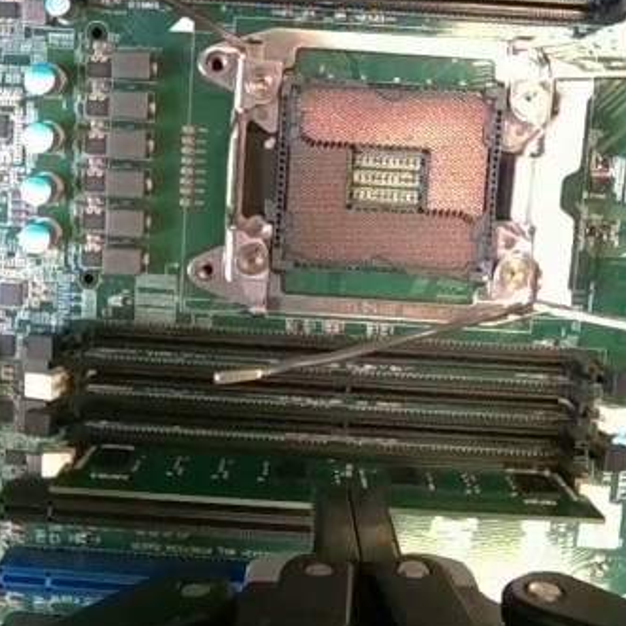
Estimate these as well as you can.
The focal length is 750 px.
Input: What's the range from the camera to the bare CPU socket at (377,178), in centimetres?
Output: Depth: 20.1 cm.
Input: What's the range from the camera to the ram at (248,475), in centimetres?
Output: Depth: 19.2 cm.
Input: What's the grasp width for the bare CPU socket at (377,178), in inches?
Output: 2.3 in or so.
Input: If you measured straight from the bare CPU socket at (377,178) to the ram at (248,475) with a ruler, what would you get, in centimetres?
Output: Around 8.5 cm.
